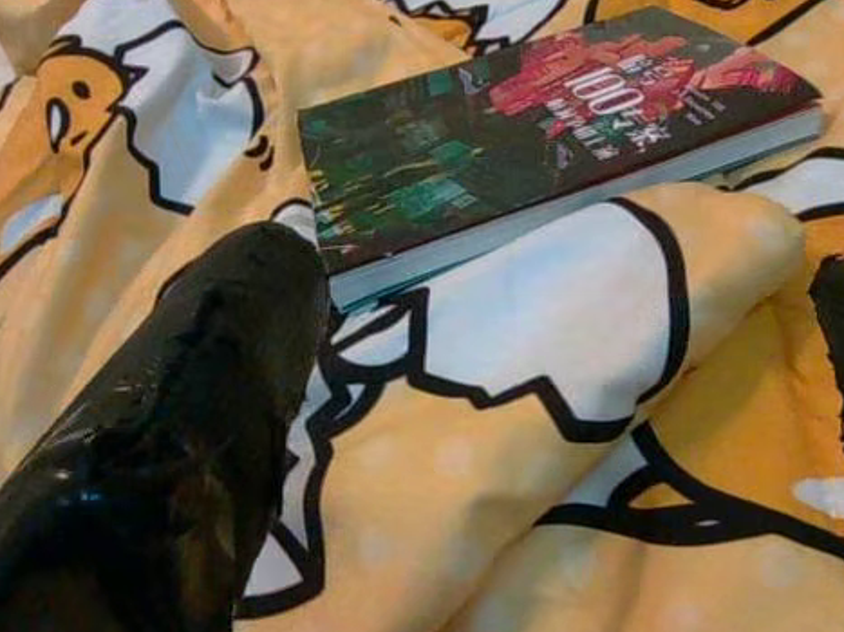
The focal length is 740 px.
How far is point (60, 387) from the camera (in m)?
0.285
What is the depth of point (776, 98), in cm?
29.0
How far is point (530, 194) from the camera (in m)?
0.271
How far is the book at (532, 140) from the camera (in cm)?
30.3
